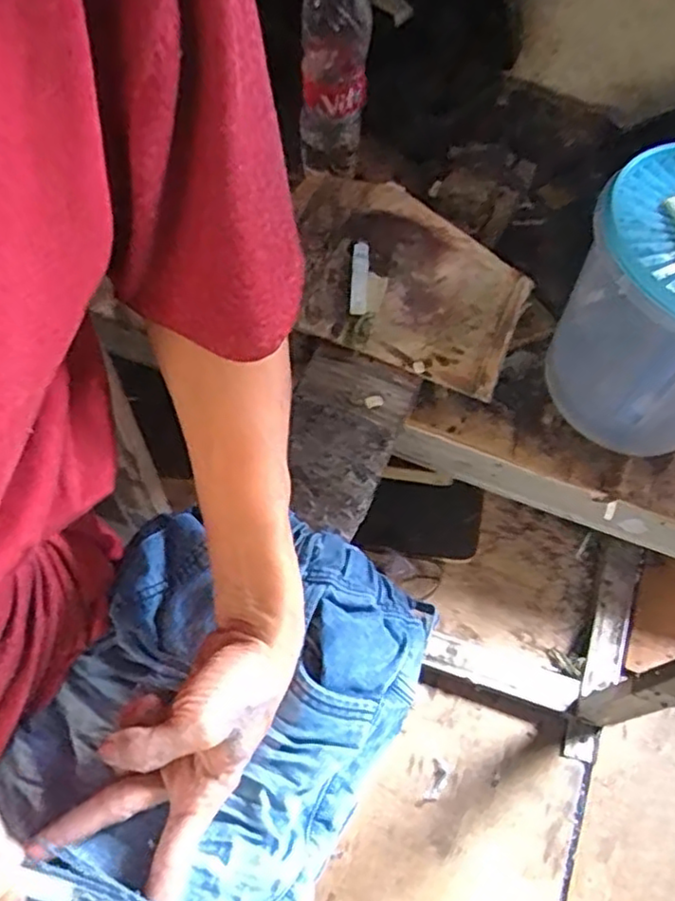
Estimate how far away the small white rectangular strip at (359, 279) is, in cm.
59.7
